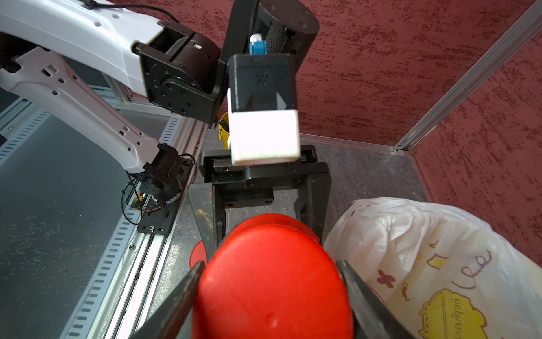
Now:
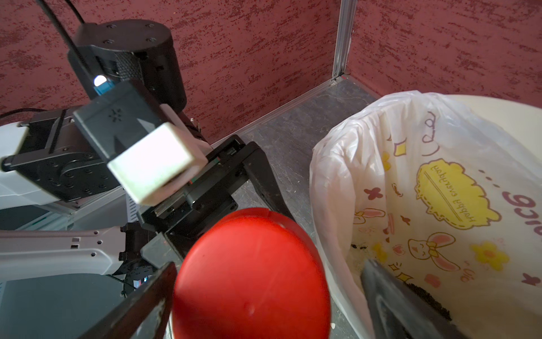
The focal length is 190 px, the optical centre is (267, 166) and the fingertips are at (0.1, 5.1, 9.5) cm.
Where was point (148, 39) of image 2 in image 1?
[301, 24]
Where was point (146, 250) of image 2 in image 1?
[193, 189]
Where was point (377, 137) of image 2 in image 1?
[424, 237]
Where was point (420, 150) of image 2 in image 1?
[453, 276]
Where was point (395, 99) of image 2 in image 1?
[461, 216]
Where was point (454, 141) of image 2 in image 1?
[496, 296]
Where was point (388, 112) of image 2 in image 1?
[449, 223]
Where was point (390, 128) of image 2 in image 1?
[441, 237]
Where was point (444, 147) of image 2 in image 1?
[480, 292]
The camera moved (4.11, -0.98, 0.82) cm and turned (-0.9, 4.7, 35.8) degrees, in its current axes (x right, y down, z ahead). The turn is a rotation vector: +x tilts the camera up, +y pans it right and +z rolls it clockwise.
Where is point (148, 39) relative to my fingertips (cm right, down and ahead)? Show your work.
In image 1: (301, 24)
Lens distortion: small, but non-square pixels can throw off triangulation
Depth by eye ≈ 14.2 cm
Right of the camera ≈ -8.9 cm
Down from the camera ≈ -8.8 cm
From the fingertips = (right, down, depth) − fingertips = (-8.9, -8.8, 14.2) − (0.1, 5.1, 9.5) = (-9.0, -13.9, 4.7) cm
Would the fingertips close on that exact spot? no
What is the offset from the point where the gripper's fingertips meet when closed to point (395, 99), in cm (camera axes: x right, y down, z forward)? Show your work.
In image 1: (461, 216)
Lens distortion: small
With the camera's turn undone = (461, 216) rotated by (0.9, -4.7, -35.8) degrees = (425, 100)
Shift in x = 425 − 395 = 30 px
Pixels from centre = 425 − 267 = 158 px
Depth = (focal length × move right − pixels from centre × move ahead) ÷ shift = (190 × 4.11 − 158 × 0.82) ÷ 30 = (780.9 − 129.56) ÷ 30 = 651.34 ÷ 30 = 21.7 cm
Right of the camera ≈ 14.6 cm
Down from the camera ≈ -7.1 cm
From the fingertips = (right, down, depth) − fingertips = (14.6, -7.1, 21.7) − (0.1, 5.1, 9.5) = (14.5, -12.2, 12.2) cm
Would the fingertips close on that exact spot? no
